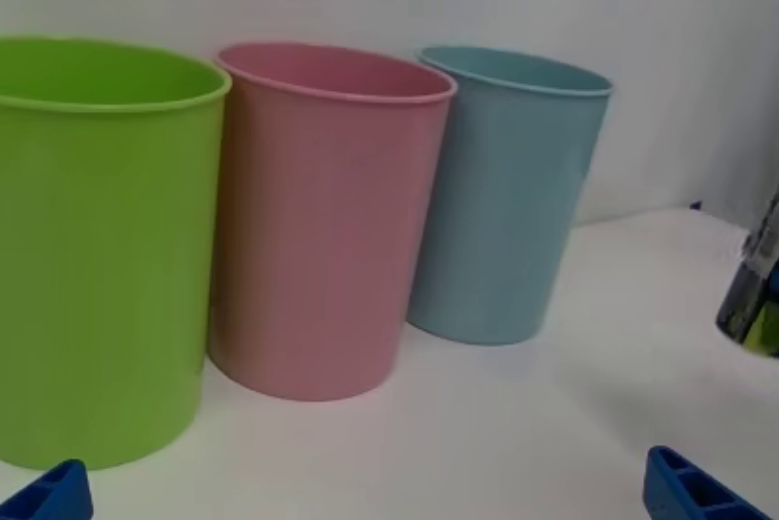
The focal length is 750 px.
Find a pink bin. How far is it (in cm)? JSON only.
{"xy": [324, 187], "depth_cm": 46.7}
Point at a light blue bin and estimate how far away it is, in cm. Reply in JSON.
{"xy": [515, 157], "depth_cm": 57.1}
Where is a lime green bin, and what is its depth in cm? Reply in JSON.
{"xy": [73, 225], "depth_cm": 37.9}
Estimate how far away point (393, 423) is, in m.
0.527
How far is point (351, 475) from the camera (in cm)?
47.0
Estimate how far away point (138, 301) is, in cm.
41.2
